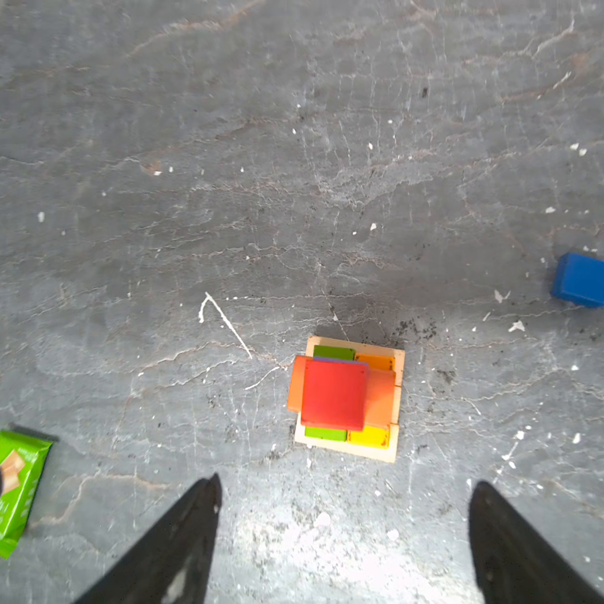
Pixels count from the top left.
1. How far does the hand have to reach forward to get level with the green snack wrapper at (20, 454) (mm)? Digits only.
142
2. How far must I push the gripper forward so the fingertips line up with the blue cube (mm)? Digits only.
158
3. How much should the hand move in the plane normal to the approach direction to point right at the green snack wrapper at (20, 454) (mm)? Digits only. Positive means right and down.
-269, 146
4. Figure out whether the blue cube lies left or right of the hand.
right
